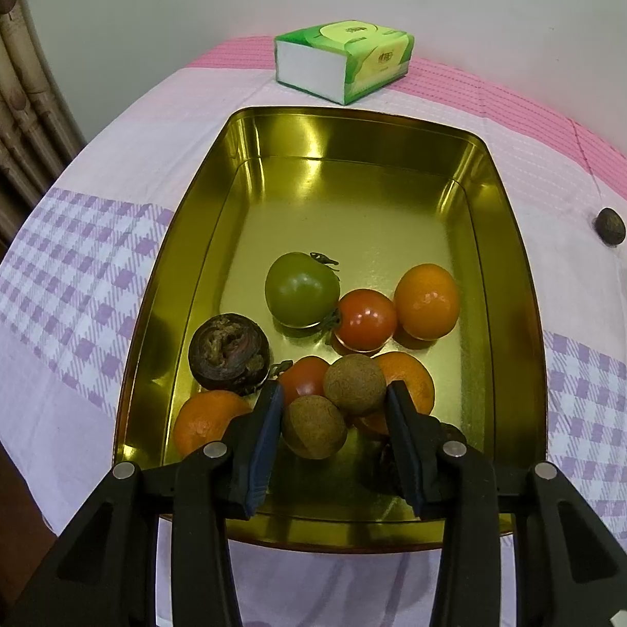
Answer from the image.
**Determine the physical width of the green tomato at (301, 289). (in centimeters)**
3.6 centimetres

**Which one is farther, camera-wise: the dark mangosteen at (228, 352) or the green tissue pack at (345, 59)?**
the green tissue pack

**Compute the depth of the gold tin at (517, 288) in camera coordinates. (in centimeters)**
14.3 centimetres

